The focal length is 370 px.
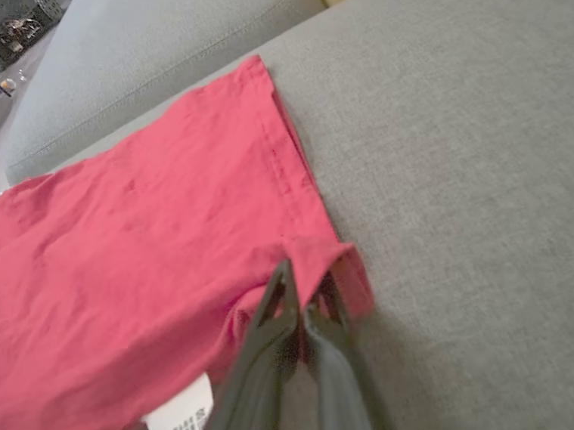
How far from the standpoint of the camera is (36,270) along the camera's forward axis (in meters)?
0.256

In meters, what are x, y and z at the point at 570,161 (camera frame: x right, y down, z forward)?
(0.118, -0.023, 0.152)

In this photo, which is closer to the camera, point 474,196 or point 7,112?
point 474,196

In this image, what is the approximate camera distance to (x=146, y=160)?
28.2 centimetres

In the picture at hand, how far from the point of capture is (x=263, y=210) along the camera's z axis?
0.198 metres

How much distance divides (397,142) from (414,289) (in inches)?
3.27

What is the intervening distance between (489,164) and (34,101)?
0.703 m

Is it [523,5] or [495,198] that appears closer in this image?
[495,198]

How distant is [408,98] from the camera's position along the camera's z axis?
21.2cm

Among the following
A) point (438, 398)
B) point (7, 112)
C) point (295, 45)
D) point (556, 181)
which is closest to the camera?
point (438, 398)

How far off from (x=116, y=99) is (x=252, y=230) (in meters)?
0.440

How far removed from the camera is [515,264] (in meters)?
0.139

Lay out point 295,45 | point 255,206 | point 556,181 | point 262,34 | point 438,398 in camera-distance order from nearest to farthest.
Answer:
1. point 438,398
2. point 556,181
3. point 255,206
4. point 295,45
5. point 262,34

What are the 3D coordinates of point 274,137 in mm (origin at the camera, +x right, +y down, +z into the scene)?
(-7, -46, 227)

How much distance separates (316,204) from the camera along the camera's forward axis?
7.25 inches

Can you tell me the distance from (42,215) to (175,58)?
11.88 inches

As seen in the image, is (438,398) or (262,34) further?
(262,34)

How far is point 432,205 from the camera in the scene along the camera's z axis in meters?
0.166

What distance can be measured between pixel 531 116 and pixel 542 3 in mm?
95

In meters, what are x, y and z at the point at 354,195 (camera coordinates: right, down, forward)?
(0.034, -0.010, 0.187)

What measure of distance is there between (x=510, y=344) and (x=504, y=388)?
0.60 inches

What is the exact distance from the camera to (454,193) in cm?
16.5

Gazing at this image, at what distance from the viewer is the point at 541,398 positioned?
114mm
